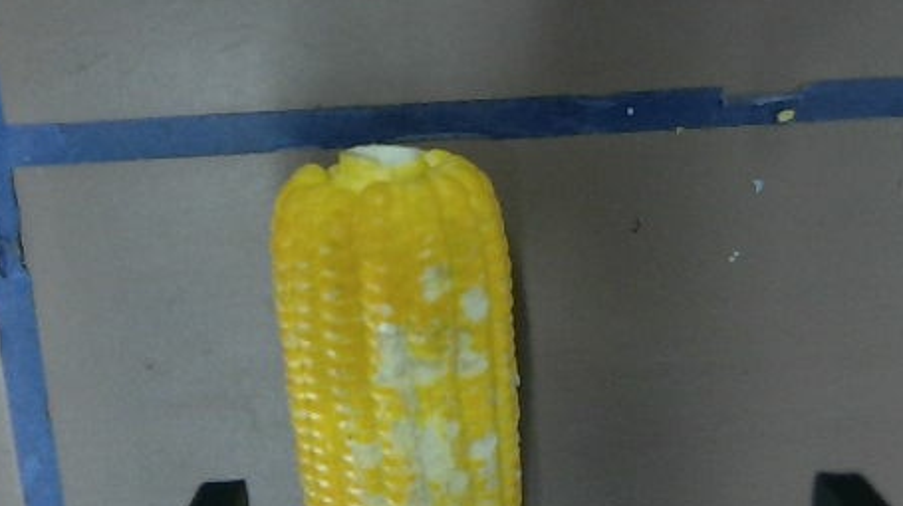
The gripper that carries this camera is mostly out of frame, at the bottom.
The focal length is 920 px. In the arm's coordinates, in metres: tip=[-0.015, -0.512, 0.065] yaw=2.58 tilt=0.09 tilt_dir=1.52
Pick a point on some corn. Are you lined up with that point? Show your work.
Corn: at (387, 237)
Where the gripper would land: (505, 415)
Gap right in the image ≈ -0.023 m
Gap up in the image ≈ 0.041 m
Image right, in the arm's axes = (cos(yaw), sin(yaw)) = (cos(2.58), sin(2.58)) = (-0.846, 0.533)
Image up, in the arm's axes = (-sin(yaw), cos(yaw)) = (-0.533, -0.846)
Move = gap right × image right + gap up × image up = -0.023 × (-0.846, 0.533) + 0.041 × (-0.533, -0.846) = (-0.002, -0.047) m
Target = tip + move = (-0.015, -0.512) + (-0.002, -0.047) = (-0.017, -0.559) m
Distance to move = √((-0.002)² + (-0.047)²) = 0.047 m
Lined up (within 0.02 m)? 0.047 ≥ 0.02, so no
